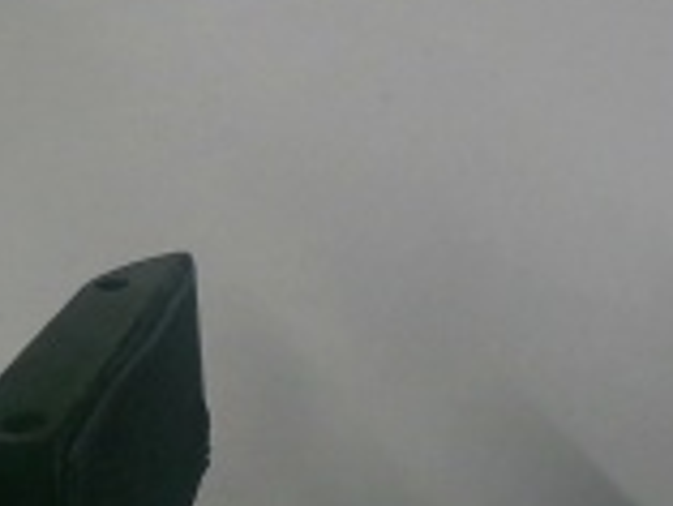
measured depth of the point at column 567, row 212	0.148 meters.
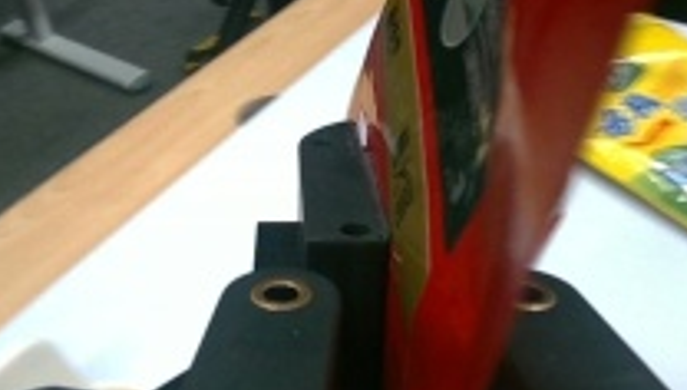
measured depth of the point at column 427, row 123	0.083 meters.
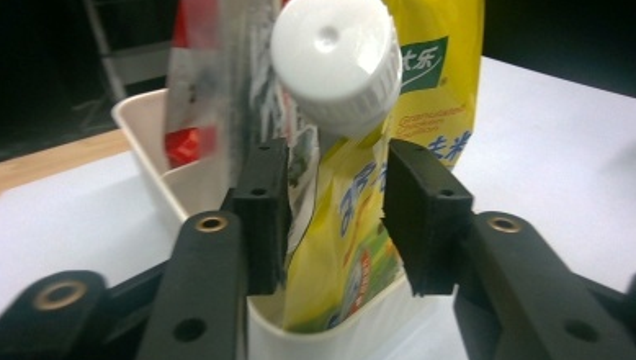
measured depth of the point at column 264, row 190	0.083 meters.
